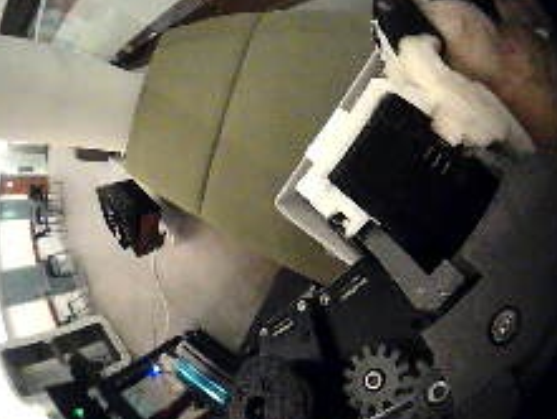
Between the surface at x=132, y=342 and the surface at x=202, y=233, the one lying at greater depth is the surface at x=132, y=342.
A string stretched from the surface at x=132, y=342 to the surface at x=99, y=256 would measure one hundred thirty-nine centimetres.
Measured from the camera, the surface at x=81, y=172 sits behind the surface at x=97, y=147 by one hundred twenty centimetres.
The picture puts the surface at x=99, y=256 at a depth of one hundred ninety-four centimetres.
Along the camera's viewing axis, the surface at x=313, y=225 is thirty-two centimetres out.
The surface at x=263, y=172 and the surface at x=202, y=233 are eighty-nine centimetres apart.
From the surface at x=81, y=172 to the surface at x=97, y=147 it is two hundred thirty-six centimetres.
